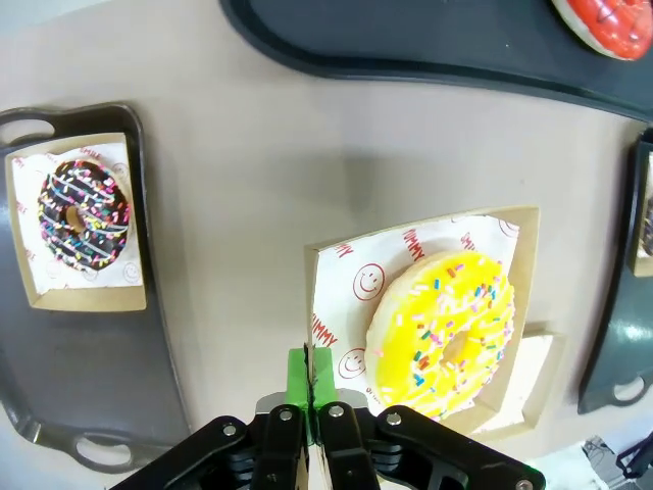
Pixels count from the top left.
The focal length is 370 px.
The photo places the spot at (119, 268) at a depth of 29 cm.
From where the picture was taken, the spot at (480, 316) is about 16 cm away.
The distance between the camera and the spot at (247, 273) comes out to 31 cm.
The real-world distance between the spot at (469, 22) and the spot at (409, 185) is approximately 16 cm.
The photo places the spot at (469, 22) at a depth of 26 cm.
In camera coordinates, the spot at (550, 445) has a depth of 43 cm.
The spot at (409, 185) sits 30 cm from the camera.
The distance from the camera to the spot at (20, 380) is 33 cm.
